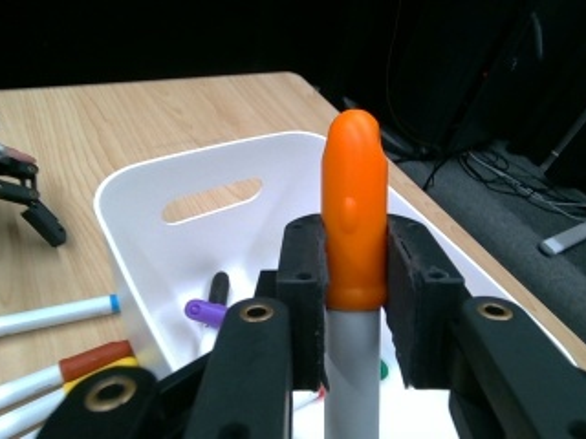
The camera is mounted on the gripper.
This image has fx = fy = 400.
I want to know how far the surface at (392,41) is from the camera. About 62.2 in.
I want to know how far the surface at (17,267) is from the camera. About 13.7 in.
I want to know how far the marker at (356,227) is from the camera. About 3.8 in.
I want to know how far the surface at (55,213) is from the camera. About 15.5 in.
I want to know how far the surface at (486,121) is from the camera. About 70.5 in.
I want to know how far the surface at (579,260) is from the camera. About 62.8 in.
